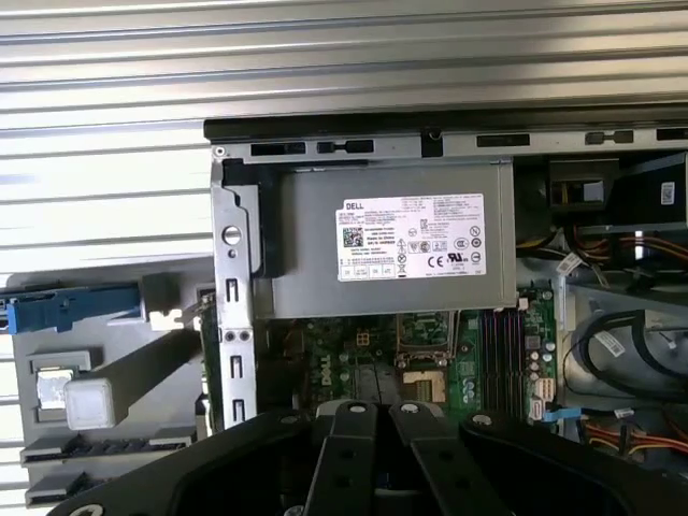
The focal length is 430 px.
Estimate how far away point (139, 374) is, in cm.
27.9
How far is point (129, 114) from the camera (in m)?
0.371
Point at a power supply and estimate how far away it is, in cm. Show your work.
Position in the image: (387, 238)
Edges: (280, 242), (513, 230)
Size in the image = √((513 - 280)² + (242 - 230)²) = 233 px
Physical size ≈ 12.2 cm
Depth = focal length × physical size / size in the image = 430 × 12.2 / 233 = 22.5 cm
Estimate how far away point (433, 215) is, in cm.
22.2
